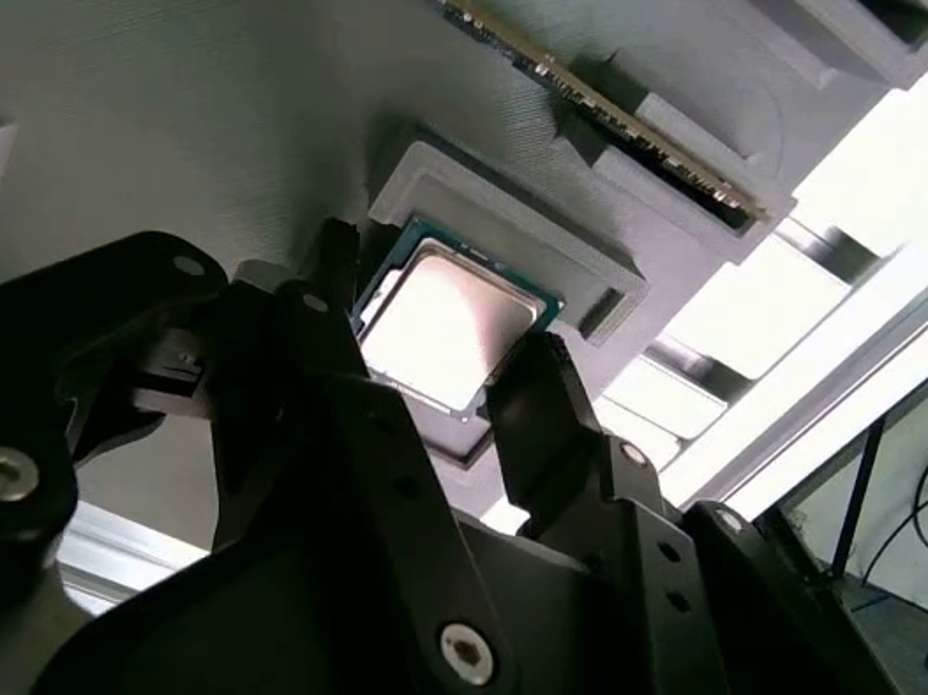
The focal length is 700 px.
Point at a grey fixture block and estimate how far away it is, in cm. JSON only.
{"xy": [433, 182], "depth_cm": 13.2}
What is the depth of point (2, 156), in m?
0.14
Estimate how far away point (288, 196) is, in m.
0.14
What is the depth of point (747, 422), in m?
0.19
